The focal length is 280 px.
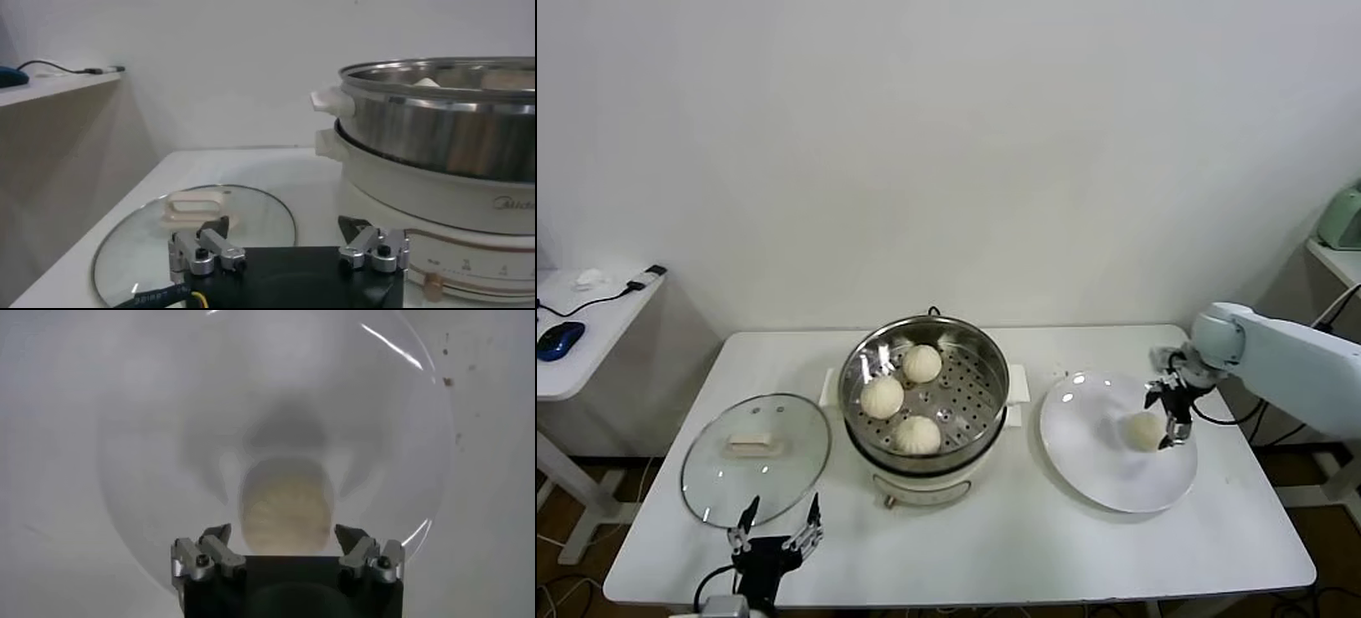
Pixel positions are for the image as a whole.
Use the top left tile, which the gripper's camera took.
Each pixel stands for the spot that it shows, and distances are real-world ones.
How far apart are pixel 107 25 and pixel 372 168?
2.213 feet

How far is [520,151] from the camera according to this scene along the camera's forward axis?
0.21m

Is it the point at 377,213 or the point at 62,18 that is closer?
the point at 377,213

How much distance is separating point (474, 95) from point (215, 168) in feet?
1.67

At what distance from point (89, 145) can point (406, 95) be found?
81.2 centimetres

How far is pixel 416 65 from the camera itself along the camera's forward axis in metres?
0.43

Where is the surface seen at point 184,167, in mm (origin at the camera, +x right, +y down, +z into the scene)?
(-200, 26, 641)

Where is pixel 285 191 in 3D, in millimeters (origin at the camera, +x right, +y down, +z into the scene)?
(29, 67, 519)

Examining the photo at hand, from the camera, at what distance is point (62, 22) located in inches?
25.19

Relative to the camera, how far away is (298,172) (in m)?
0.59

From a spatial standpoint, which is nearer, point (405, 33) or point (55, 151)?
point (405, 33)

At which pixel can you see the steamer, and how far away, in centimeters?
[443,125], 22.9 centimeters

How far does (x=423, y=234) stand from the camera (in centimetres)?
28.0

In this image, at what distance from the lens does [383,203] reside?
308 mm

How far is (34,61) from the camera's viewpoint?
2.053 feet

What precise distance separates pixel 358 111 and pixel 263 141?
435 mm

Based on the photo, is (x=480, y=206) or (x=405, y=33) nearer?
(x=480, y=206)

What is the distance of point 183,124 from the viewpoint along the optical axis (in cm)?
71.7
